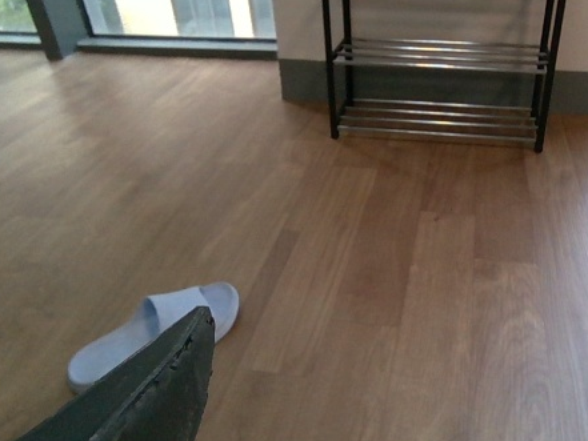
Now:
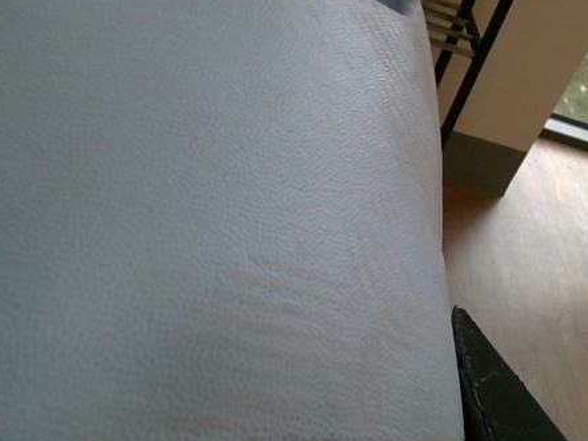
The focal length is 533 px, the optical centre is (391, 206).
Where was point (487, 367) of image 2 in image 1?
on the gripper
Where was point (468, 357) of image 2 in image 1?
on the gripper
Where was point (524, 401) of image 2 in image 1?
on the gripper
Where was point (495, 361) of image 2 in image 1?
on the gripper
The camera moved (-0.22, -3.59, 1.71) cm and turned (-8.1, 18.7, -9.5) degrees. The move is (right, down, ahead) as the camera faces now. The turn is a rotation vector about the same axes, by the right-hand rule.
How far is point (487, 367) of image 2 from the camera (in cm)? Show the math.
In image 1: it moves with the camera, so can't triangulate
Depth by eye ~ 7.6 cm
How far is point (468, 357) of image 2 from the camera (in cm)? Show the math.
In image 1: it moves with the camera, so can't triangulate
Depth by eye ~ 7.6 cm
